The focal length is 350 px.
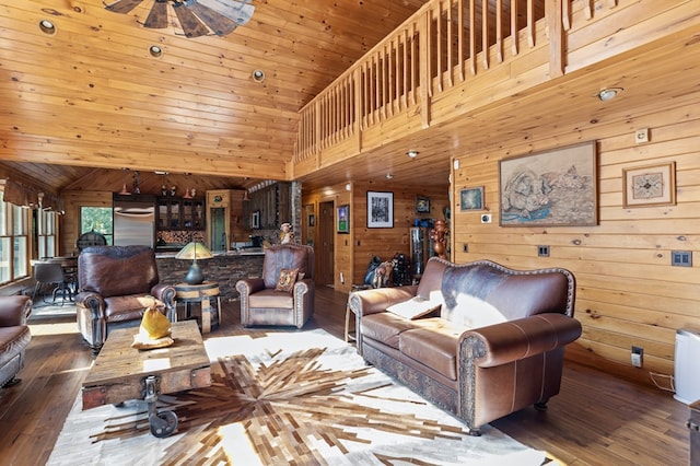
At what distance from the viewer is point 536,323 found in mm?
2246

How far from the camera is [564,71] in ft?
7.35

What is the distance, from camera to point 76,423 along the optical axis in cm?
234

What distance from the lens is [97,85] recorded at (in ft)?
15.2

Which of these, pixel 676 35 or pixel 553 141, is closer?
pixel 676 35

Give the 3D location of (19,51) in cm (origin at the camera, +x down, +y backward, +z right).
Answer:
(-208, -405, -379)

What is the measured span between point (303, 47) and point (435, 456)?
502 cm

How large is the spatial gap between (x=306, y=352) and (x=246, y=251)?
407cm

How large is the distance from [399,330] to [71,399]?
2.57 meters

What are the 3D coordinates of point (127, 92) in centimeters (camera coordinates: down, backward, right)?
(-191, -480, -302)

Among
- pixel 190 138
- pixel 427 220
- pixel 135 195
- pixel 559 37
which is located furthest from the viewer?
pixel 135 195

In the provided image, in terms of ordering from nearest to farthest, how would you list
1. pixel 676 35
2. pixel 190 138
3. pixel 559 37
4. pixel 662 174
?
1. pixel 676 35
2. pixel 559 37
3. pixel 662 174
4. pixel 190 138

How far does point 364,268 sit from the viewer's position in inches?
280

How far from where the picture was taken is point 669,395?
2.72 metres

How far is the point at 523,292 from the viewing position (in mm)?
2590

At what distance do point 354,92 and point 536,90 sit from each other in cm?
246

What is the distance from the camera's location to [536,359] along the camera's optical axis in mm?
2326

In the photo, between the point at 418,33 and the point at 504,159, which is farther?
the point at 504,159

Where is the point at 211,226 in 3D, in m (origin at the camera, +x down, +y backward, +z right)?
(-0.18, -10.35, -4.05)

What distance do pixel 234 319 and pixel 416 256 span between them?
3940 mm

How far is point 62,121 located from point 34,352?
3.08 meters

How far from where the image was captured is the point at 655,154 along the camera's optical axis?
2.90 metres

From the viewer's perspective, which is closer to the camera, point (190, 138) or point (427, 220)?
point (190, 138)
